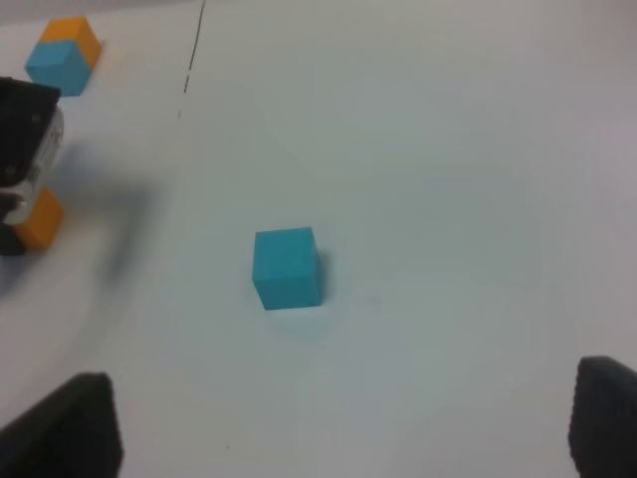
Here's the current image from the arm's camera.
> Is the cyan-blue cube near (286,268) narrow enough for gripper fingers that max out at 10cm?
yes
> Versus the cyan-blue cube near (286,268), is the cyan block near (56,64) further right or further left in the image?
left
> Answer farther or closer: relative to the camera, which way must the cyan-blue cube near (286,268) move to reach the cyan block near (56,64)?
farther
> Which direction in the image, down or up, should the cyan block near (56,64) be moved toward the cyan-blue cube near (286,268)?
down
